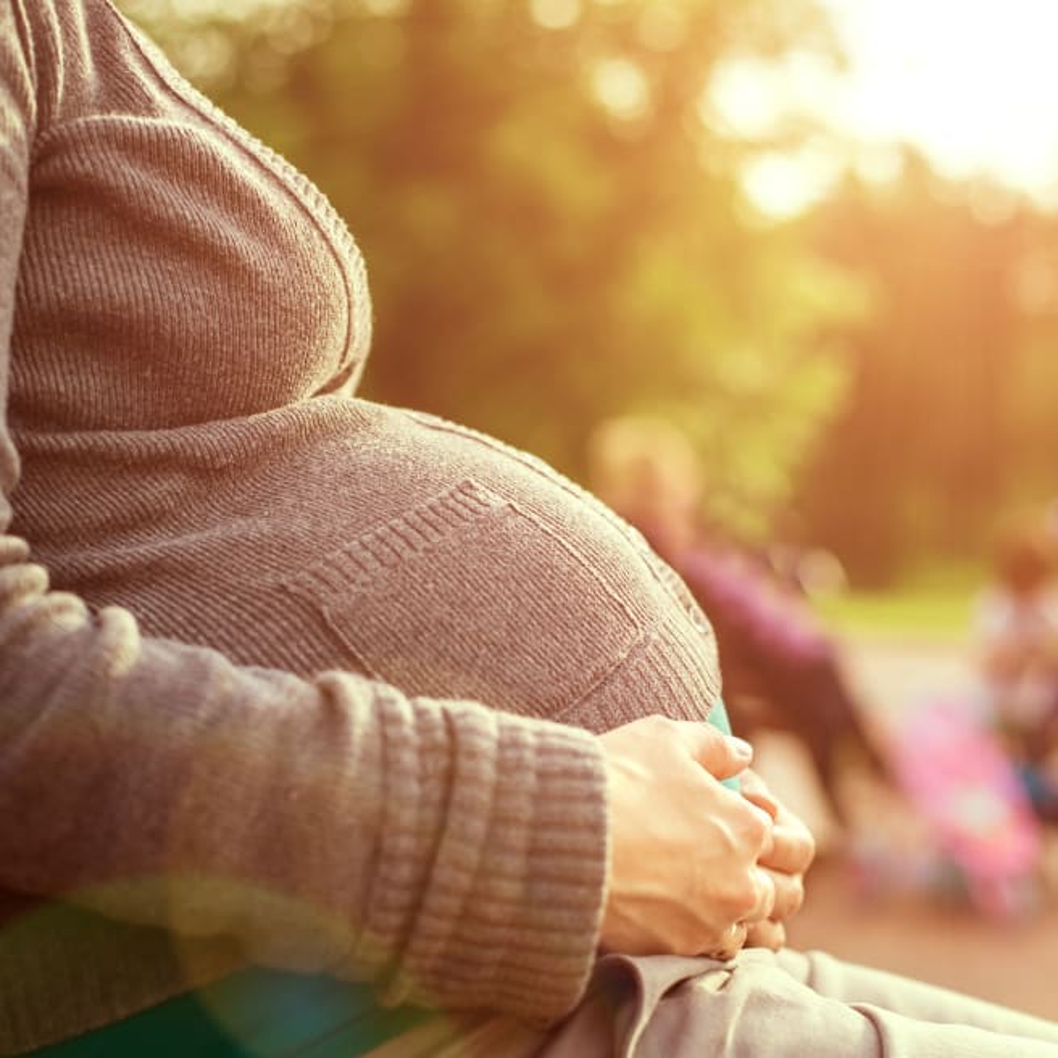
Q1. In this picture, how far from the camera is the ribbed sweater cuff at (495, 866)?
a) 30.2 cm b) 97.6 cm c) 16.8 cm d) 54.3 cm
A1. b) 97.6 cm

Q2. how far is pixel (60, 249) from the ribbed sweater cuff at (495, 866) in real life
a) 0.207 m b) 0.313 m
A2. b) 0.313 m

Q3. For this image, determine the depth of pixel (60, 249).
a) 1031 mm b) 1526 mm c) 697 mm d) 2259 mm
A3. a) 1031 mm

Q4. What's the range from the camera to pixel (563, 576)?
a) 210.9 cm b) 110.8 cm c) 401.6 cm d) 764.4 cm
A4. b) 110.8 cm

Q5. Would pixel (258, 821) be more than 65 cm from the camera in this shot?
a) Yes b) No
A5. a) Yes

